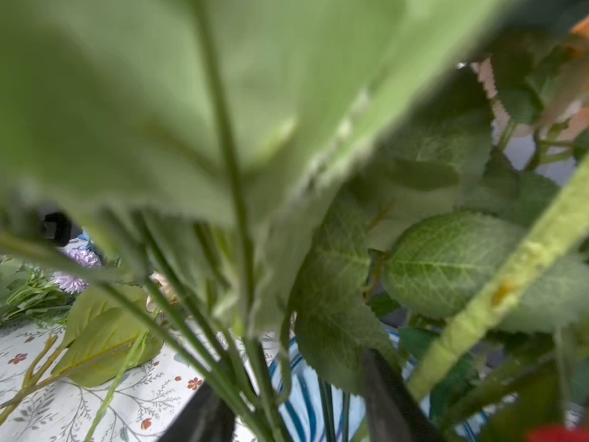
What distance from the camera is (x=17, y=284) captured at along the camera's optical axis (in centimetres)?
38.9

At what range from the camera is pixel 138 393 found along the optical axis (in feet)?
1.098

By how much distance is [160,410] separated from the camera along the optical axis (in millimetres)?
319

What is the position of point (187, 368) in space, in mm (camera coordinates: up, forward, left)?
(-190, 368, 147)

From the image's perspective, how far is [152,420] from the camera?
0.308 metres

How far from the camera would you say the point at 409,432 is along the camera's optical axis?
0.062 m

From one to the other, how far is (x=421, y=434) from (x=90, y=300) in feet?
1.501

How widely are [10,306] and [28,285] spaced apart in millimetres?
30

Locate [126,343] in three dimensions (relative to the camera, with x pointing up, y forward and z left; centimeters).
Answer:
(-15.9, 37.4, 23.3)

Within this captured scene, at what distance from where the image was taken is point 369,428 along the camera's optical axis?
91 mm

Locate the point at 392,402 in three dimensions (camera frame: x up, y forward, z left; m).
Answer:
(-0.046, 0.070, -0.026)

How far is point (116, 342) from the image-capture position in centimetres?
36.9

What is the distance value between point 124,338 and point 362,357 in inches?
15.85

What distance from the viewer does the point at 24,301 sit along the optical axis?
0.397m

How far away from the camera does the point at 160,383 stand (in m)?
0.348

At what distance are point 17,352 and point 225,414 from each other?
480mm
